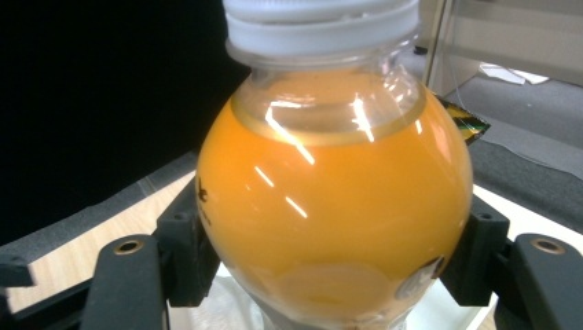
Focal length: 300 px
Q: What's the distance from my viewpoint to the orange bottle near (333, 227)? I need it in centimetres.
A: 5.7
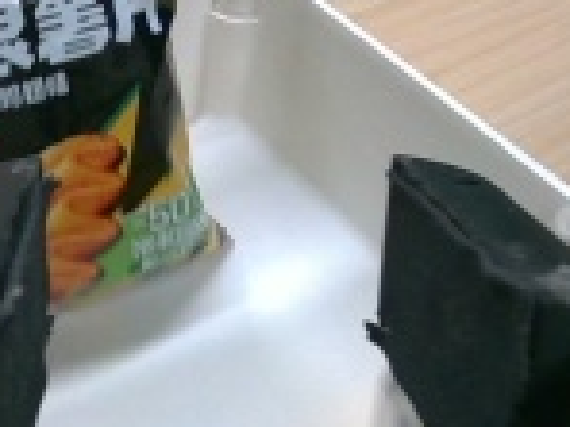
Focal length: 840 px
Q: What's the distance from my viewpoint to the point at (317, 221)? I need it in centimetres.
A: 35.5
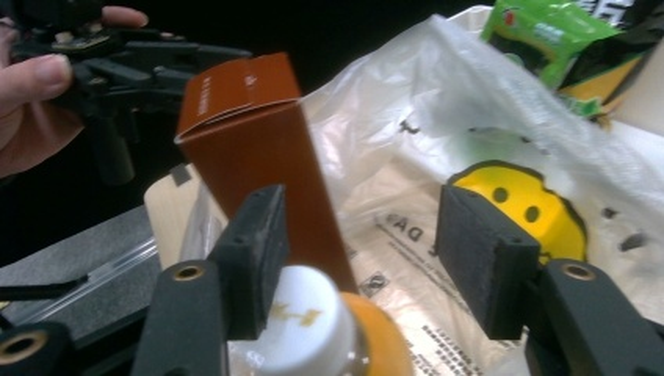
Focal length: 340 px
Q: What's the distance from my viewpoint to the white cap near (306, 329)? I need it in centimetres.
A: 8.2
